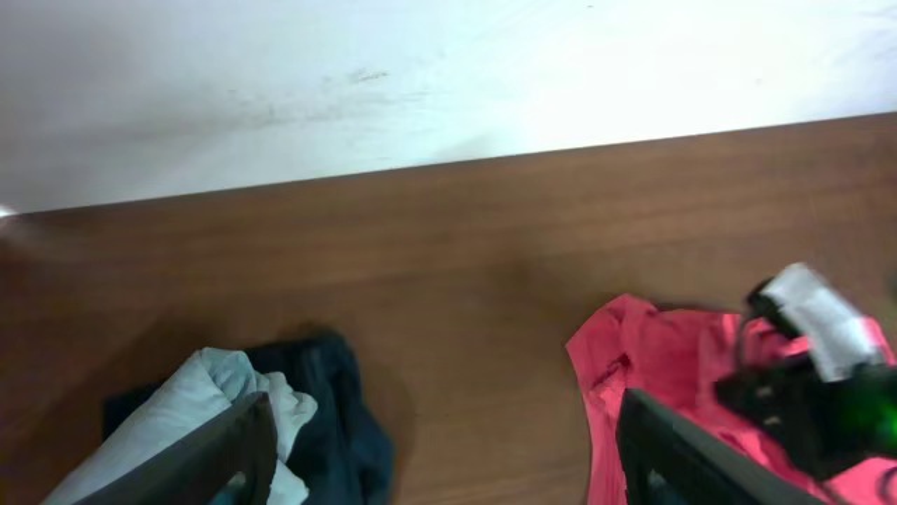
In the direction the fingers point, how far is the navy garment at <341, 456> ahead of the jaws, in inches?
Approximately 9.4 inches.
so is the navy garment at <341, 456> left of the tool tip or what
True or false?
True.
